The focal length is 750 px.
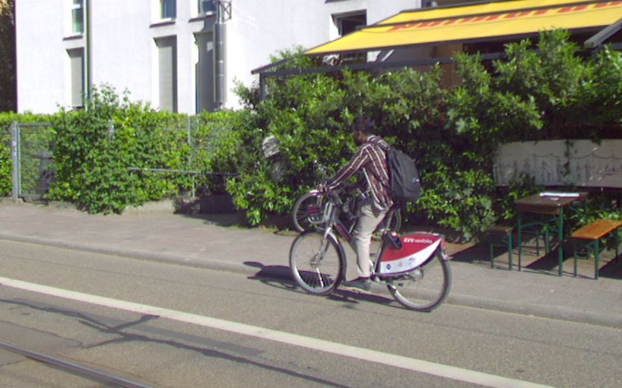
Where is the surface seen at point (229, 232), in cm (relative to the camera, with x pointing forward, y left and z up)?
(1137, 124, -56)

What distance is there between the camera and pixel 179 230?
459 inches

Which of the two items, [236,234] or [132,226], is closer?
[236,234]

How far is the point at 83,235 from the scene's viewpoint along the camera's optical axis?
37.7 ft

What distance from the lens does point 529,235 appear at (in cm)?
962

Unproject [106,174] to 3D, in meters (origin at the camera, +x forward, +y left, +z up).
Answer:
(14.22, 3.94, 0.35)

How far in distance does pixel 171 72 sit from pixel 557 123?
1390cm

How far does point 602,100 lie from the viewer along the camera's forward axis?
934 cm

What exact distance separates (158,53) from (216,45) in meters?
3.02

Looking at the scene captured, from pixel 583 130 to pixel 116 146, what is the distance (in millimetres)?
8555

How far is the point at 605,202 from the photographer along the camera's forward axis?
9231 mm

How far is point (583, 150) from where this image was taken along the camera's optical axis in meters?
9.35

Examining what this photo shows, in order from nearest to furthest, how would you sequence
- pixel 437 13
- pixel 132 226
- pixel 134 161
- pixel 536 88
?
pixel 536 88
pixel 132 226
pixel 437 13
pixel 134 161

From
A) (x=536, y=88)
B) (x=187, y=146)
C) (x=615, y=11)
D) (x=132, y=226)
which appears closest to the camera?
(x=536, y=88)

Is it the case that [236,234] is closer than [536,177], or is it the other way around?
[536,177]

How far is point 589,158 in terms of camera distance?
929 centimetres

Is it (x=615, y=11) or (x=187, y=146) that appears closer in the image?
(x=615, y=11)

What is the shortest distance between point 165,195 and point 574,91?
922 centimetres

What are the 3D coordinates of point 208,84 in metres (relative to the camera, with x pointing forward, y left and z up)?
(20.72, 2.86, 2.96)

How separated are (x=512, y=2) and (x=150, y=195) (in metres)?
7.99

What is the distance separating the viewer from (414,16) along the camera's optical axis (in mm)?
13840

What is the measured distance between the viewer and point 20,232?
1195cm

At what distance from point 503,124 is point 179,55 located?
1333cm
